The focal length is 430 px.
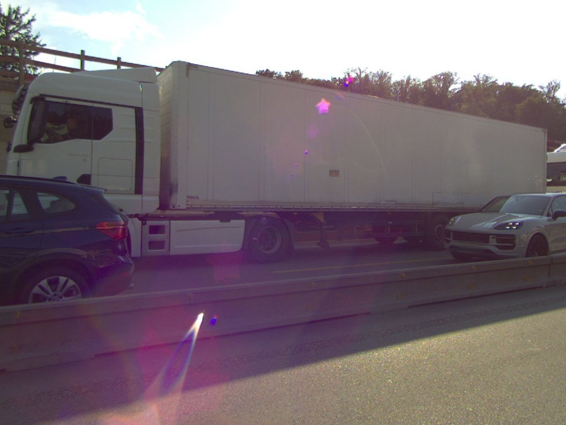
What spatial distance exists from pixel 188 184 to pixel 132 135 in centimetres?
140

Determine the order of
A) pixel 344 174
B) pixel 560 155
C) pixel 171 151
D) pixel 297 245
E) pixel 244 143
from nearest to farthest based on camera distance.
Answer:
1. pixel 171 151
2. pixel 244 143
3. pixel 344 174
4. pixel 297 245
5. pixel 560 155

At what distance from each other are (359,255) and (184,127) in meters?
5.15

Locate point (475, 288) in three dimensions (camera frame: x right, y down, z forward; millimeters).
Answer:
(2974, 1114, 6788)

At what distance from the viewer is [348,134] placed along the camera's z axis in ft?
35.5

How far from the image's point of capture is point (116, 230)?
4.92 metres

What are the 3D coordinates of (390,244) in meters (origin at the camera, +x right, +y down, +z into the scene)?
(3.27, 0.91, 13.27)

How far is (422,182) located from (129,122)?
26.4 ft

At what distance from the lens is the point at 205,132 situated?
28.8ft

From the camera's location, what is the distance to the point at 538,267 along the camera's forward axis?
7869 millimetres

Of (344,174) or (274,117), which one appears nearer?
(274,117)

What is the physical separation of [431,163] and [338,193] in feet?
11.7

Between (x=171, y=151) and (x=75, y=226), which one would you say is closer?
(x=75, y=226)

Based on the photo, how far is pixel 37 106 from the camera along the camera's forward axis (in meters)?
7.11

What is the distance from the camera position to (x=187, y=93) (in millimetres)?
8574

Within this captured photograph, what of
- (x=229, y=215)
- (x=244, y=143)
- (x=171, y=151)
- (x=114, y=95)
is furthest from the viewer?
(x=229, y=215)

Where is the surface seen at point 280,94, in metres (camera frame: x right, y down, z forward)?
(-0.06, -2.57, 9.75)

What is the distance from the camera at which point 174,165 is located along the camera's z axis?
850cm

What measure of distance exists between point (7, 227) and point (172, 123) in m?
4.67

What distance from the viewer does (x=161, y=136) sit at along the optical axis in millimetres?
8935

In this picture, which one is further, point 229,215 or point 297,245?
point 297,245

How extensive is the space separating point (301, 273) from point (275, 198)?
2.20 meters

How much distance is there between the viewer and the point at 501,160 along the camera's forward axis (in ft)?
47.0
